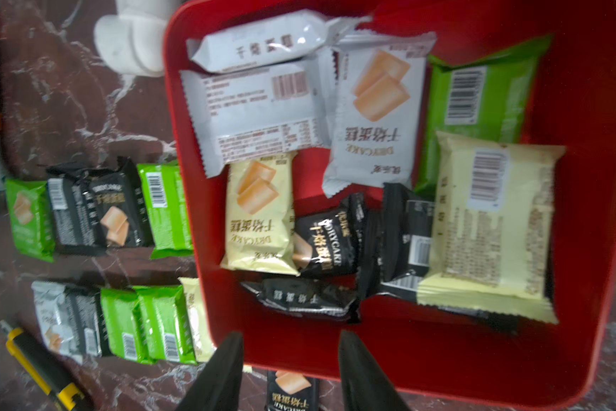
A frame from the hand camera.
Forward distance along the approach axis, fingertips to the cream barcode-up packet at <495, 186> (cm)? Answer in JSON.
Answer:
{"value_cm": 4.0}
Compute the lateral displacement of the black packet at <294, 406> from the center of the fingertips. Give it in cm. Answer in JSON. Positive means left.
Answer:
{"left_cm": -0.3}
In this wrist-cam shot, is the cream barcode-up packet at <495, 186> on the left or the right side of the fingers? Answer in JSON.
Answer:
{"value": "right"}
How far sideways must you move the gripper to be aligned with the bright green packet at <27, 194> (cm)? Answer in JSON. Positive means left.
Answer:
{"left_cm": 26.0}
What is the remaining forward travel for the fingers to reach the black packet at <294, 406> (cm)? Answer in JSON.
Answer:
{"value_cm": 4.9}
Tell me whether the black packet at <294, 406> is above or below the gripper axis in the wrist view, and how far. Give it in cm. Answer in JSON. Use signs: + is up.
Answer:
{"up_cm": -14.5}
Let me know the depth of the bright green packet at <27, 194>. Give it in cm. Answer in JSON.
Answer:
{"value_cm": 23.5}
